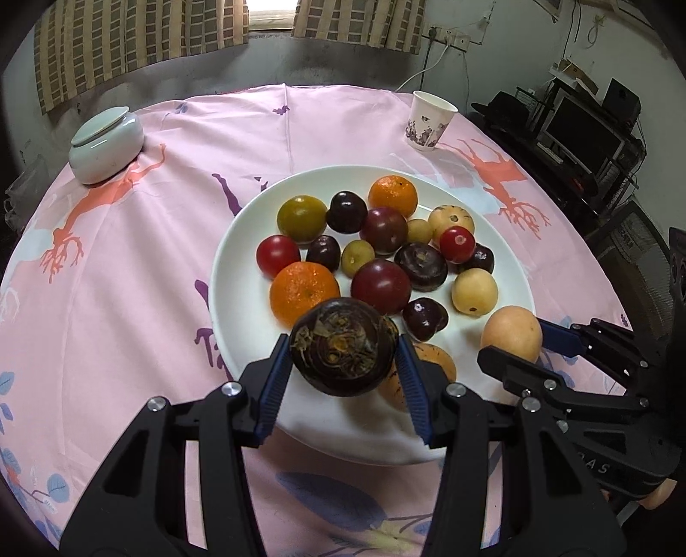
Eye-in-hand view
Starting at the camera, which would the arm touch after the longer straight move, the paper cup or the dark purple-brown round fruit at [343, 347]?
the paper cup
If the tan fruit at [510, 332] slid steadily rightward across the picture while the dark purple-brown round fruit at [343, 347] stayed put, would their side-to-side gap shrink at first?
no
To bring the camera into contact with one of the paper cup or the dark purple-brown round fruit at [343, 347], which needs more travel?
the paper cup
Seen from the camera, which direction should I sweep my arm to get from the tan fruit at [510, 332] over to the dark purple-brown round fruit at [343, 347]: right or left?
left
